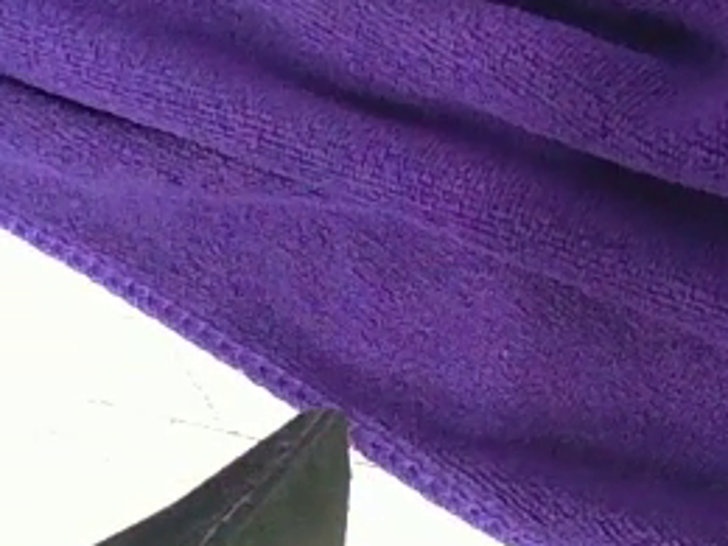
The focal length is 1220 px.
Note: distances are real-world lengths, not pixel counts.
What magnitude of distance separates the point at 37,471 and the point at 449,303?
4.63 inches

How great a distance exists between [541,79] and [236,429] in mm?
102

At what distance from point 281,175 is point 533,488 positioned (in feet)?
0.22

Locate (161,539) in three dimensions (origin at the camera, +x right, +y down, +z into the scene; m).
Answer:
(-0.016, 0.022, 0.104)

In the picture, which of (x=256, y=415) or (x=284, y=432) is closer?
(x=284, y=432)

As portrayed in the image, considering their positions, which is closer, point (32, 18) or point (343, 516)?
point (343, 516)

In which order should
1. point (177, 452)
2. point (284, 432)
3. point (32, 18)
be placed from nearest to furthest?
point (284, 432)
point (32, 18)
point (177, 452)

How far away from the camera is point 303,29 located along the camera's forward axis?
19.9 cm

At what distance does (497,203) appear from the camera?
0.19 metres

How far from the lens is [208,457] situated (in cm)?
25.0

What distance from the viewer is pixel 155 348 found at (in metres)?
0.25

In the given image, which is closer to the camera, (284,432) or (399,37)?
(284,432)

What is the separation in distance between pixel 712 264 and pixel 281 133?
0.07 m

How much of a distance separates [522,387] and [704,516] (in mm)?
37

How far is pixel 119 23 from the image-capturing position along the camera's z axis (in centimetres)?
21.6

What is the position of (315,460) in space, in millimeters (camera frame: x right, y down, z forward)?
(-5, 20, 129)

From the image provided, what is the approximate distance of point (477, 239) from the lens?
192 millimetres

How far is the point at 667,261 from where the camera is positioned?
178 mm

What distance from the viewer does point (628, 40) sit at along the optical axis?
17.9cm

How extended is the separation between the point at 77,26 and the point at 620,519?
0.12 metres

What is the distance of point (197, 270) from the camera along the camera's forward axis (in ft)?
0.74

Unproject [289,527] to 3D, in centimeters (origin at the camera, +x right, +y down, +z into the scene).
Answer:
(-0.7, 2.4, 11.8)

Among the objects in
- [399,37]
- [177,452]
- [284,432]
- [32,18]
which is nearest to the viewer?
[284,432]
